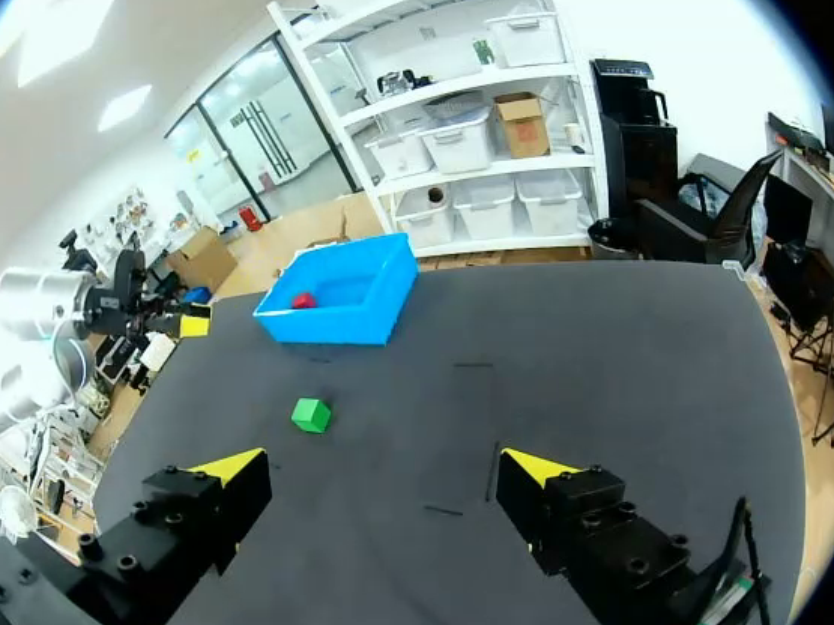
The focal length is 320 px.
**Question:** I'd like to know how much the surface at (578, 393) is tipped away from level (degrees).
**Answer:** approx. 0 deg

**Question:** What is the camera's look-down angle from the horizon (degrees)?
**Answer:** approx. 39 deg

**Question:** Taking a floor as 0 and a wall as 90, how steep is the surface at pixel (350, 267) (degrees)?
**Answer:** approx. 84 deg

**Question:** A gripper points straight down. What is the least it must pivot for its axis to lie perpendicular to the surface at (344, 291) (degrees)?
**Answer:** approx. 3 deg

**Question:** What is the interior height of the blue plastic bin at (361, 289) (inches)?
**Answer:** approx. 2.7 inches

